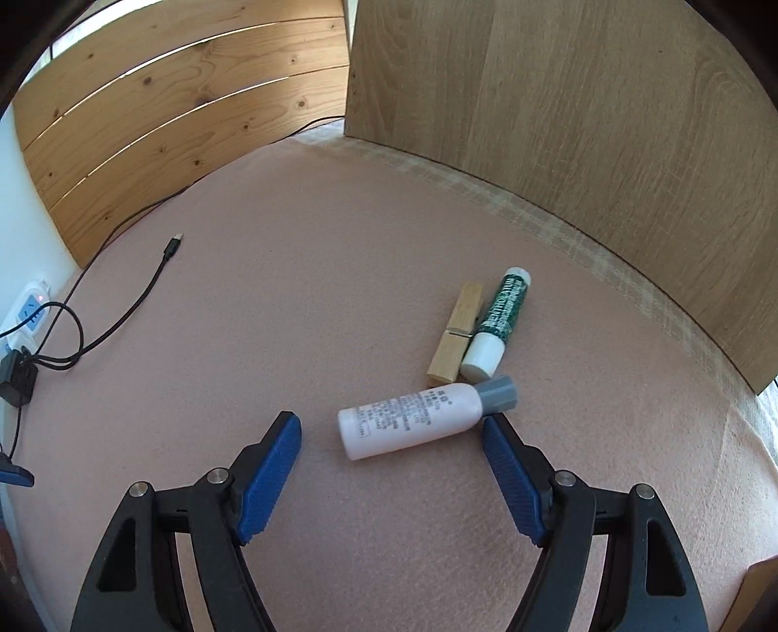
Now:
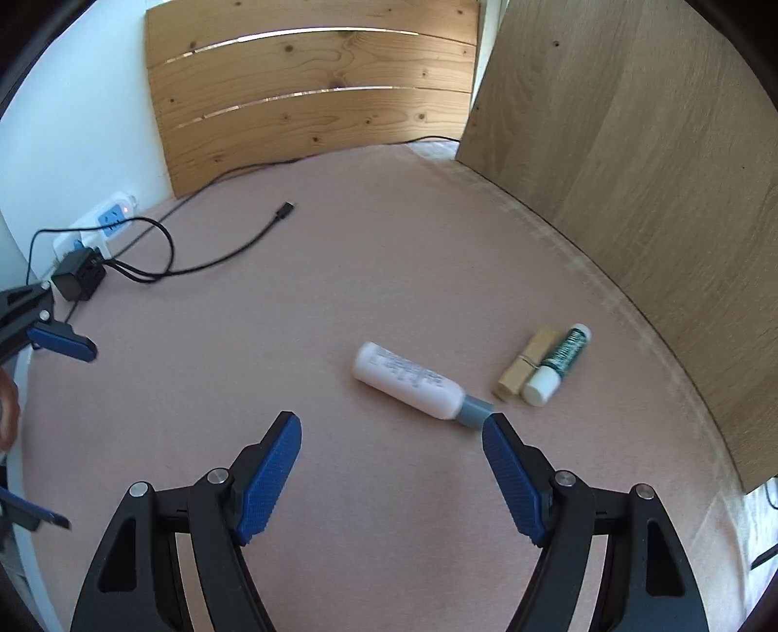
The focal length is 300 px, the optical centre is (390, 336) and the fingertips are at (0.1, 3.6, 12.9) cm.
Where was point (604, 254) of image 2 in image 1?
[528, 183]
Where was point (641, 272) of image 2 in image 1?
[575, 192]
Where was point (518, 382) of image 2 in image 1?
[453, 364]
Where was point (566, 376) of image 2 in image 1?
[510, 336]
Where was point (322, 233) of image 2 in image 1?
[209, 260]
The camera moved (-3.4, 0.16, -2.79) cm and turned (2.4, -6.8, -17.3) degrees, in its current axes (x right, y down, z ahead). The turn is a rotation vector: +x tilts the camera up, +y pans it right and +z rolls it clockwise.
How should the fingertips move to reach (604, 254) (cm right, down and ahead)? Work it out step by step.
Match in image 1: (528, 183)
Lens distortion: too large to triangulate
Depth by eye ≈ 23.6 cm
Right of the camera ≈ 21.5 cm
Down from the camera ≈ -8.2 cm
From the fingertips = (right, down, depth) − fingertips = (21.5, -8.2, 23.6) − (0.1, 3.6, 12.9) = (21.4, -11.8, 10.7) cm
Would the fingertips close on that exact spot? no
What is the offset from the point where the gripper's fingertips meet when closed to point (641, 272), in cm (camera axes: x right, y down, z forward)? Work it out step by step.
Match in image 1: (575, 192)
Lens distortion: too large to triangulate
Depth by eye ≈ 20.5 cm
Right of the camera ≈ 23.8 cm
Down from the camera ≈ -6.0 cm
From the fingertips = (right, down, depth) − fingertips = (23.8, -6.0, 20.5) − (0.1, 3.6, 12.9) = (23.7, -9.6, 7.6) cm
Would the fingertips close on that exact spot? no
